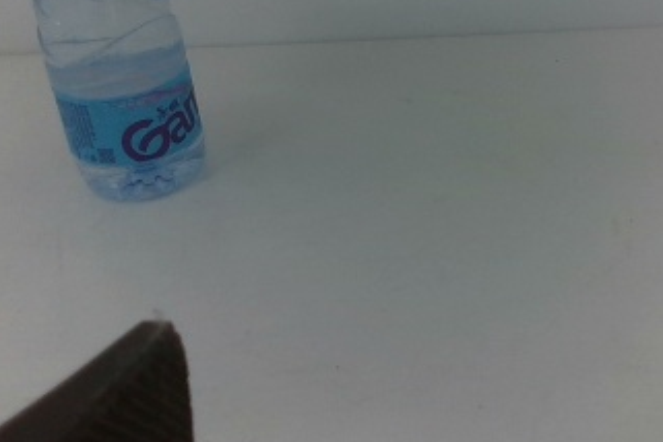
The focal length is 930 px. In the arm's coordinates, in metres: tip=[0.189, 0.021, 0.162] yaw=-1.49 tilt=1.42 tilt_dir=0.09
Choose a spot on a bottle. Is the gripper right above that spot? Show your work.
Bottle: at (108, 29)
Spot straight below the gripper: below the image
Offset right in the image ≈ -0.159 m
Offset up in the image ≈ 0.321 m
Image right, in the arm's axes = (cos(yaw), sin(yaw)) = (cos(-1.49), sin(-1.49)) = (0.081, -0.997)
Image up, in the arm's axes = (-sin(yaw), cos(yaw)) = (0.997, 0.081)
Move = offset right × image right + offset up × image up = -0.159 × (0.081, -0.997) + 0.321 × (0.997, 0.081) = (0.307, 0.185) m
New position = tip + move = (0.189, 0.021) + (0.307, 0.185) = (0.496, 0.206) m
Length of the move = √(0.307² + 0.185²) = 0.358 m
Lined up (within 0.02 m)? 0.358 ≥ 0.02, so no
